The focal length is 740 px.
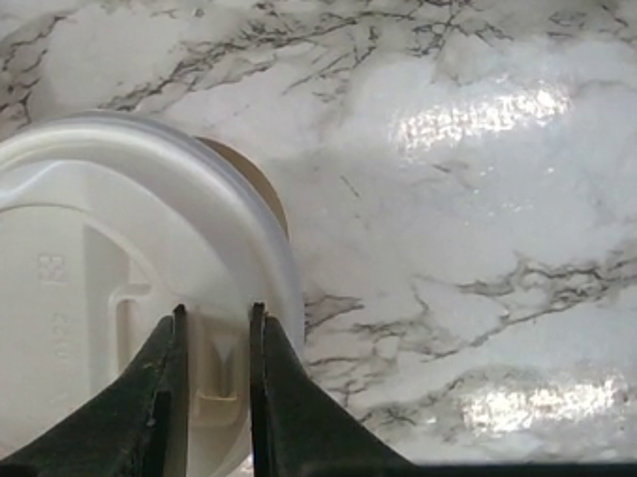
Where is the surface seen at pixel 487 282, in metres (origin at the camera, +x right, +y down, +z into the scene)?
(0.068, 0.018, 0.308)

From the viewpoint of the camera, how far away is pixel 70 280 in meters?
0.146

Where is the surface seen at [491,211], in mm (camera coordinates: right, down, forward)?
(70, -11, 307)

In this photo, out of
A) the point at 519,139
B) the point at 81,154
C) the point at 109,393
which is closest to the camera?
the point at 109,393

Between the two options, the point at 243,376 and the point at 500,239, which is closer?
the point at 243,376

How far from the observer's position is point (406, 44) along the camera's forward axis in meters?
0.307

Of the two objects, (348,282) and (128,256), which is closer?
(128,256)

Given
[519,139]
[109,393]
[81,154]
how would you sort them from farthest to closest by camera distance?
[519,139] > [81,154] > [109,393]

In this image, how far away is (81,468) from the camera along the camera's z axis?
75 millimetres

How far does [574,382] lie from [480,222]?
75mm

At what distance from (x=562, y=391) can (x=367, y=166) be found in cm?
12.1

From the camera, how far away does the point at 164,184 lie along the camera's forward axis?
0.140 m

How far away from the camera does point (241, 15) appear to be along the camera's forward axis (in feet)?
1.025

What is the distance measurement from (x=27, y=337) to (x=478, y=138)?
0.209m

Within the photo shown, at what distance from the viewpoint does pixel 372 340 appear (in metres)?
0.314

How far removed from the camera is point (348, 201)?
12.29 inches

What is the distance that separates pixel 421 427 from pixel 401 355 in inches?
1.23

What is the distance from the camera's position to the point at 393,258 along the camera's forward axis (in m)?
0.311

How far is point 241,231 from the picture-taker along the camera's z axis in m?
0.145

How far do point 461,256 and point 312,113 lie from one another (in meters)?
0.085

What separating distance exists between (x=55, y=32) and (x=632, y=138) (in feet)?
0.810

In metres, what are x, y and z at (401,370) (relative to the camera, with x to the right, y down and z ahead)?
(0.034, 0.055, 0.314)

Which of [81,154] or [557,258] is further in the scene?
[557,258]
